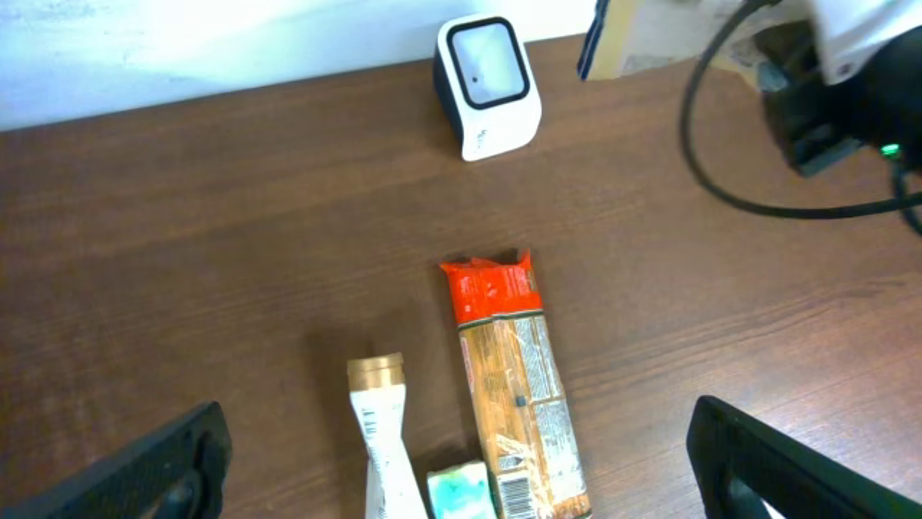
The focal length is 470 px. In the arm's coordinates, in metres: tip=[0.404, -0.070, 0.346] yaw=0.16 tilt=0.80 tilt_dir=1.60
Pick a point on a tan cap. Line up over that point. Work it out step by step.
Tan cap: pixel (376, 372)
Spot straight below the gripper: (406, 421)
Gap right in the image ≈ -0.028 m
Gap up in the image ≈ 0.039 m
Image right, in the arm's axes = (cos(yaw), sin(yaw)) = (cos(0.16), sin(0.16)) = (0.987, 0.159)
Image up, in the arm's axes = (-sin(yaw), cos(yaw)) = (-0.159, 0.987)
Move = gap right × image right + gap up × image up = -0.028 × (0.987, 0.159) + 0.039 × (-0.159, 0.987) = (-0.034, 0.034) m
Target = tip + move = (0.404, -0.070) + (-0.034, 0.034) = (0.370, -0.036) m
Length of the move = √((-0.034)² + 0.034²) = 0.048 m
Lined up already (within 0.02 m)? 0.048 ≥ 0.02, so no
